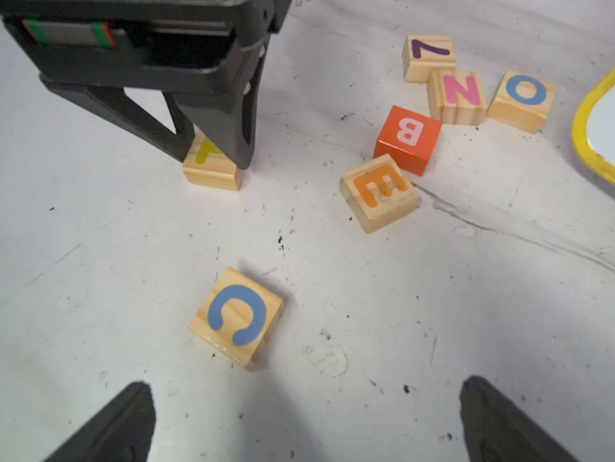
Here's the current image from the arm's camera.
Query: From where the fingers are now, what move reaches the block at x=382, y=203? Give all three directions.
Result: 3.9 centimeters right, 1.4 centimeters up, 8.9 centimeters forward
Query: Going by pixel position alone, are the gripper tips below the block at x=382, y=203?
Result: yes
